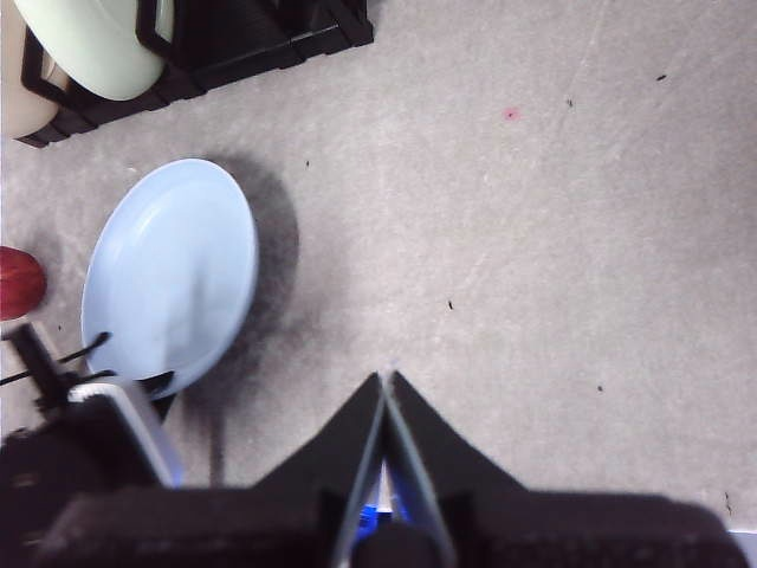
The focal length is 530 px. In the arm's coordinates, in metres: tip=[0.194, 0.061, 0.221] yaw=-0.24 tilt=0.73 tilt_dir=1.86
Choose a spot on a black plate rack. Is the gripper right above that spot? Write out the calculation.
Black plate rack: at (254, 37)
Where the gripper would land: (529, 402)
Offset right in the image ≈ -0.205 m
Offset up in the image ≈ 0.298 m
Image right, in the arm's axes = (cos(yaw), sin(yaw)) = (cos(-0.24), sin(-0.24)) = (0.971, -0.238)
Image up, in the arm's axes = (-sin(yaw), cos(yaw)) = (0.238, 0.971)
Move = offset right * image right + offset up * image up = -0.205 * (0.971, -0.238) + 0.298 * (0.238, 0.971) = (-0.128, 0.338) m
Target = tip + move = (0.194, 0.061) + (-0.128, 0.338) = (0.066, 0.399) m
Length of the move = sqrt((-0.128)^2 + 0.338^2) = 0.361 m
Lined up (within 0.02 m)? 0.361 >= 0.02, so no
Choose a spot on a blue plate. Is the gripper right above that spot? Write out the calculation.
Blue plate: at (170, 271)
Where the gripper would land: (529, 402)
Offset right in the image ≈ -0.297 m
Offset up in the image ≈ 0.111 m
Image right, in the arm's axes = (cos(yaw), sin(yaw)) = (cos(-0.24), sin(-0.24)) = (0.971, -0.238)
Image up, in the arm's axes = (-sin(yaw), cos(yaw)) = (0.238, 0.971)
Move = offset right * image right + offset up * image up = -0.297 * (0.971, -0.238) + 0.111 * (0.238, 0.971) = (-0.262, 0.178) m
Target = tip + move = (0.194, 0.061) + (-0.262, 0.178) = (-0.068, 0.239) m
Length of the move = sqrt((-0.262)^2 + 0.178^2) = 0.317 m
Lined up (within 0.02 m)? 0.317 >= 0.02, so no
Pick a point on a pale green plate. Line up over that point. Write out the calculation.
Pale green plate: at (89, 42)
Where the gripper would land: (529, 402)
Offset right in the image ≈ -0.263 m
Offset up in the image ≈ 0.239 m
Image right, in the arm's axes = (cos(yaw), sin(yaw)) = (cos(-0.24), sin(-0.24)) = (0.971, -0.238)
Image up, in the arm's axes = (-sin(yaw), cos(yaw)) = (0.238, 0.971)
Move = offset right * image right + offset up * image up = -0.263 * (0.971, -0.238) + 0.239 * (0.238, 0.971) = (-0.198, 0.295) m
Target = tip + move = (0.194, 0.061) + (-0.198, 0.295) = (-0.004, 0.356) m
Length of the move = sqrt((-0.198)^2 + 0.295^2) = 0.355 m
Lined up already (within 0.02 m)? 0.355 >= 0.02, so no
